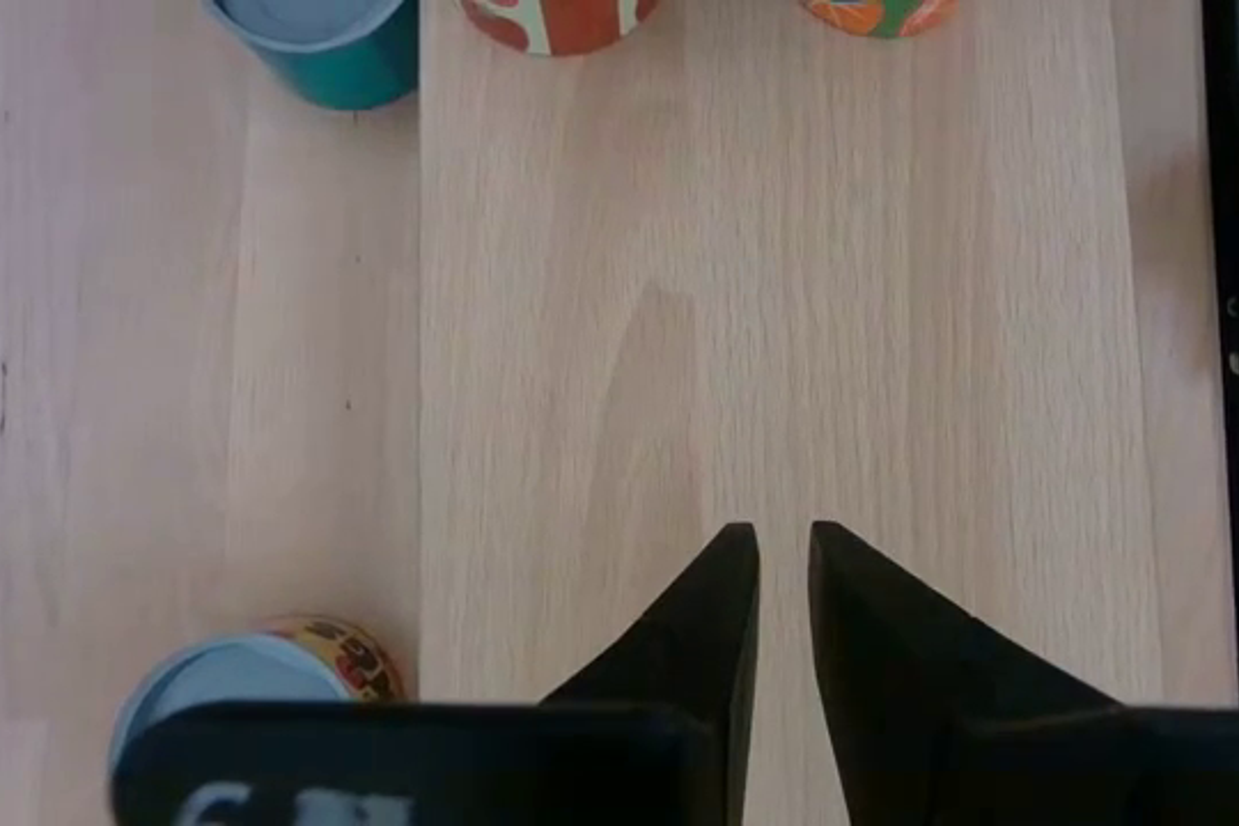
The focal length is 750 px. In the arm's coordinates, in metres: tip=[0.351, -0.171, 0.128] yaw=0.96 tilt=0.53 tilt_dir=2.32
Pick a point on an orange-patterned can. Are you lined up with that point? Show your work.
Orange-patterned can: at (547, 33)
Spot straight below the gripper: (693, 548)
Gap right in the picture ≈ -0.044 m
Gap up in the picture ≈ 0.134 m
Picture right, in the arm's axes = (cos(yaw), sin(yaw)) = (cos(0.96), sin(0.96)) = (0.574, 0.819)
Picture up, in the arm's axes = (-sin(yaw), cos(yaw)) = (-0.819, 0.574)
Move = gap right · picture right + gap up · picture up = -0.044 · (0.574, 0.819) + 0.134 · (-0.819, 0.574) = (-0.135, 0.041) m
Target = tip + move = (0.351, -0.171) + (-0.135, 0.041) = (0.216, -0.130) m
Distance to move = √((-0.135)² + 0.041²) = 0.141 m
Lined up (within 0.02 m)? 0.141 ≥ 0.02, so no
